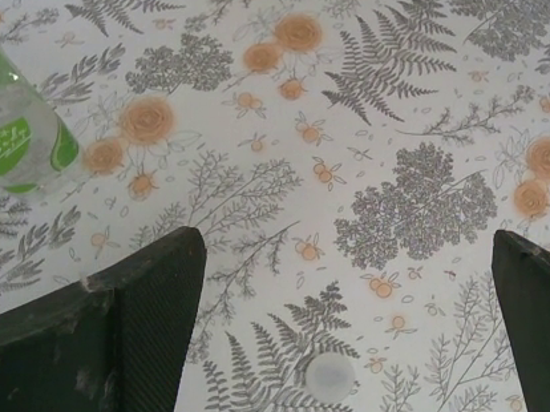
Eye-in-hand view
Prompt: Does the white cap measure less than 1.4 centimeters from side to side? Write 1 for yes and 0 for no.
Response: 0

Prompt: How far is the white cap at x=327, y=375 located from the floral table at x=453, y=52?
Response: 28.9 centimeters

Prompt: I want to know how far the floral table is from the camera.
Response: 46.1 centimeters

